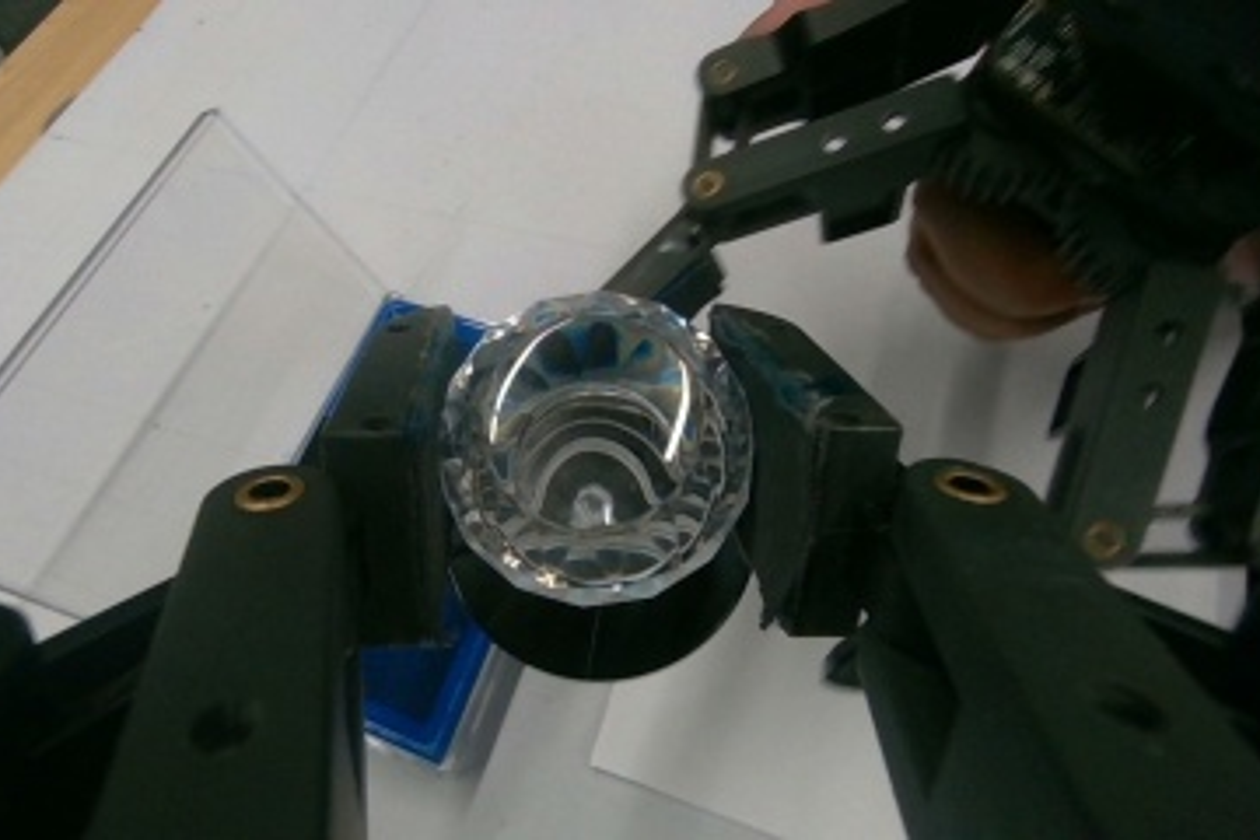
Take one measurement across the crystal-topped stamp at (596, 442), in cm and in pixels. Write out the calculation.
Actual span ≈ 4.1 cm
Endpoints: (596, 292), (596, 603)
Apparent span = 603 − 292 = 311 px
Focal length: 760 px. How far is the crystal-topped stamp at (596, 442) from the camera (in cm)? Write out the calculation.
Distance from the camera = focal length × actual span / apparent span = 760 × 4.1 / 311 = 10.0 cm
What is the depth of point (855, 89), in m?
0.165
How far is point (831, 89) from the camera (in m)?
0.164
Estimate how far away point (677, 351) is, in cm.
10.2
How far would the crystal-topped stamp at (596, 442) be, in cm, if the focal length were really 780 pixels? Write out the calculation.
Distance from the camera = focal length × actual span / apparent span = 780 × 4.1 / 311 = 10.3 cm
